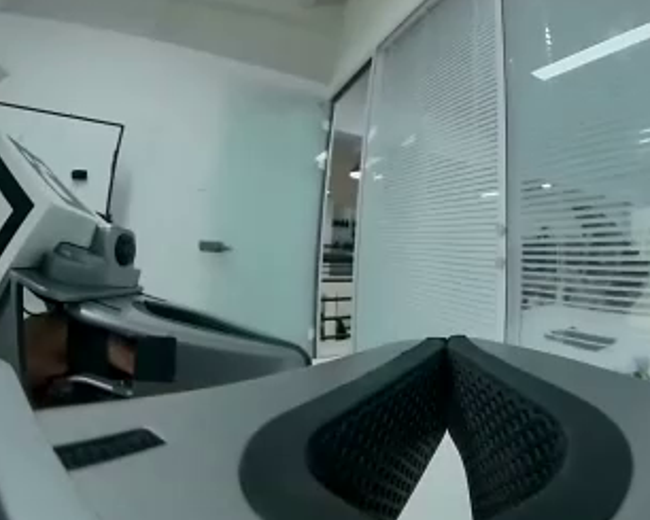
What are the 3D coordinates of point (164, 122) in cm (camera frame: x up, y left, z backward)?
(94.2, 126.5, -238.1)

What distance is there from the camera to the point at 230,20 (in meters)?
2.408

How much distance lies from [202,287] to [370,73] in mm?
1903

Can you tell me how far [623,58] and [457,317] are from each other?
90.8cm

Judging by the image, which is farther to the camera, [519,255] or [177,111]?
[177,111]

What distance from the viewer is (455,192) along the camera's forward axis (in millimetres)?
1011

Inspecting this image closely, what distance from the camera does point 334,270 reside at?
271.3 cm

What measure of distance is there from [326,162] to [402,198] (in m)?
1.415

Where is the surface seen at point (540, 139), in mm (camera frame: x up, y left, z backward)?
(305, -547, -663)

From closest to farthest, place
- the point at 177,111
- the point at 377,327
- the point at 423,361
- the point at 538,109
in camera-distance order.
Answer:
1. the point at 423,361
2. the point at 538,109
3. the point at 377,327
4. the point at 177,111

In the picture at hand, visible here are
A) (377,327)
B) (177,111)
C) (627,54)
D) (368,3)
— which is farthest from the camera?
(177,111)

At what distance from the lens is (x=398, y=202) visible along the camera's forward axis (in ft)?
4.607

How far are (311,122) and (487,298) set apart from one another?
220.2 centimetres

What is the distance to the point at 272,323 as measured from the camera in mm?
2679

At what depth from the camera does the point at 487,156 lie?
85.6 centimetres

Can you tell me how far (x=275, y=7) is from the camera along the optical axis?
246.1cm

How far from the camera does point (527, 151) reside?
2.327 feet

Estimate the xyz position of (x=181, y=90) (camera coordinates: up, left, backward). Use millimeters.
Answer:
(1205, 1188, -2375)

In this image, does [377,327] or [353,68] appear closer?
[377,327]

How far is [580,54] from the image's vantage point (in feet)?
1.653

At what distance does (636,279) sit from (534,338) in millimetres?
321

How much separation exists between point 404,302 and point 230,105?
6.776ft

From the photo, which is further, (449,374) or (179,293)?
(179,293)
